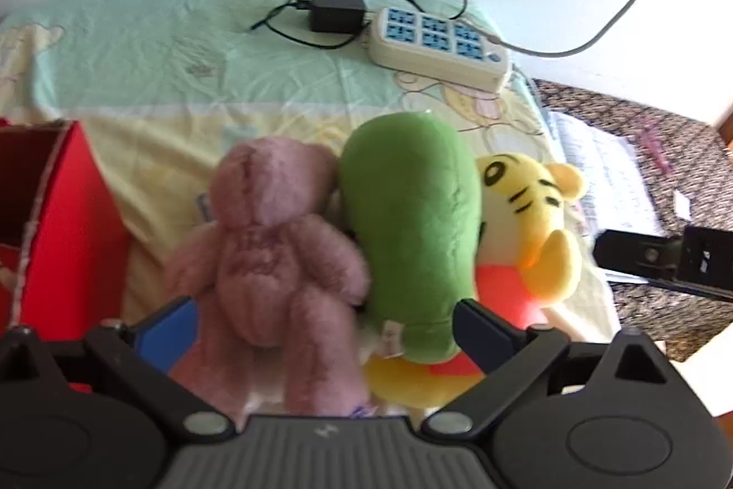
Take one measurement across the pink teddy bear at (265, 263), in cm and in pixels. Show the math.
Real size ≈ 13.3 cm
Opposite edges: (258, 139), (274, 389)
Apparent size = √((274 − 258)² + (389 − 139)²) = 251 px
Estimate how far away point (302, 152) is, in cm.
21.4
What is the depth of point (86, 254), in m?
0.212
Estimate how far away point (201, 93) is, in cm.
40.4
